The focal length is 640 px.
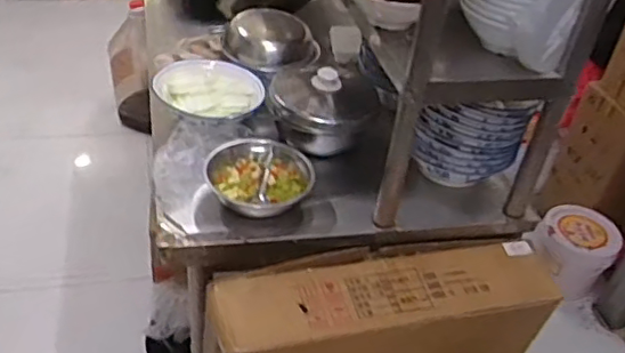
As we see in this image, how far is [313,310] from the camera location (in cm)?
103.6

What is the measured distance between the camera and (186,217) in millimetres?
1110

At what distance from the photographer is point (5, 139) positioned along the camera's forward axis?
2.610m

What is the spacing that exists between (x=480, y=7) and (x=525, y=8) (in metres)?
0.114

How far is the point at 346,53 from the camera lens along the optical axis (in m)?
1.600

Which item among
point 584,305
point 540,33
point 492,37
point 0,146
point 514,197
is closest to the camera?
point 540,33

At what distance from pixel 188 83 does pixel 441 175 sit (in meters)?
0.553

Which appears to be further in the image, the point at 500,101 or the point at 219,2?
the point at 219,2

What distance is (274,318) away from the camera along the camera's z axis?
3.345 feet

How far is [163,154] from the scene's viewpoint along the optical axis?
46.96 inches

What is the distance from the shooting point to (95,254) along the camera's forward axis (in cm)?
197.8

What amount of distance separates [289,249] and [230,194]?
141mm

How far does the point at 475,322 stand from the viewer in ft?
3.574

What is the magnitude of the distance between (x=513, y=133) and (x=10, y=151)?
209.5 cm

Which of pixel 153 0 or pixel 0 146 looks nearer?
pixel 153 0

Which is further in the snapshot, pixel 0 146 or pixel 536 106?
pixel 0 146

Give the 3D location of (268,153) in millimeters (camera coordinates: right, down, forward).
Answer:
(-81, -42, 1190)

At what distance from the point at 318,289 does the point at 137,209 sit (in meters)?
1.184

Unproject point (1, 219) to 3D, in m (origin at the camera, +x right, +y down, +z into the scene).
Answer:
(-1.036, 0.145, 2.125)

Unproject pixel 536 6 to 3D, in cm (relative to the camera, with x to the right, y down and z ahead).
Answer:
(31.0, -23.5, 89.7)

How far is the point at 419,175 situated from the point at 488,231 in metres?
0.164

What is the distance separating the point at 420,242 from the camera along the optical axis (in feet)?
3.812

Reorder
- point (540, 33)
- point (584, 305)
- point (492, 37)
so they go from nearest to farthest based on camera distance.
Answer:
point (540, 33) → point (492, 37) → point (584, 305)
